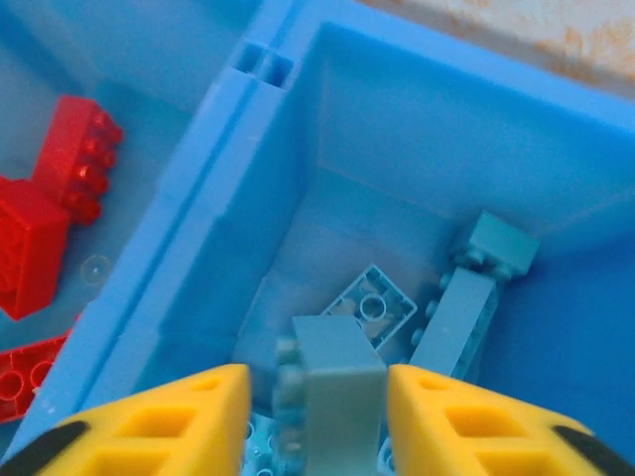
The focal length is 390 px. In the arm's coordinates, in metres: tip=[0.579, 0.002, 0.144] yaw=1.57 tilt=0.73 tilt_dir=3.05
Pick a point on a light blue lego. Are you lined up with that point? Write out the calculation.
Light blue lego: pixel (337, 388)
Going straight down, the gripper lands at: (317, 383)
Gap right in the image ≈ 0.005 m
Gap up in the image ≈ -0.001 m
Image right, in the arm's axes = (cos(yaw), sin(yaw)) = (cos(1.57), sin(1.57)) = (0.001, 1.000)
Image up, in the arm's axes = (-sin(yaw), cos(yaw)) = (-1.000, 0.001)
Move = gap right × image right + gap up × image up = 0.005 × (0.001, 1.000) + (-0.001) × (-1.000, 0.001) = (0.001, 0.005) m
Target = tip + move = (0.579, 0.002) + (0.001, 0.005) = (0.580, 0.007) m
Distance to move = √(0.001² + 0.005²) = 0.005 m
Lined up (within 0.02 m)? 0.005 < 0.02, so yes
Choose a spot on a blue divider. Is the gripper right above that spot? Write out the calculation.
Blue divider: pixel (199, 228)
Going straight down, the gripper lands at: (317, 383)
Gap right in the image ≈ -0.033 m
Gap up in the image ≈ 0.042 m
Image right, in the arm's axes = (cos(yaw), sin(yaw)) = (cos(1.57), sin(1.57)) = (0.001, 1.000)
Image up, in the arm's axes = (-sin(yaw), cos(yaw)) = (-1.000, 0.001)
Move = gap right × image right + gap up × image up = -0.033 × (0.001, 1.000) + 0.042 × (-1.000, 0.001) = (-0.042, -0.033) m
Target = tip + move = (0.579, 0.002) + (-0.042, -0.033) = (0.537, -0.031) m
Distance to move = √((-0.042)² + (-0.033)²) = 0.053 m
Lined up (within 0.02 m)? 0.053 ≥ 0.02, so no
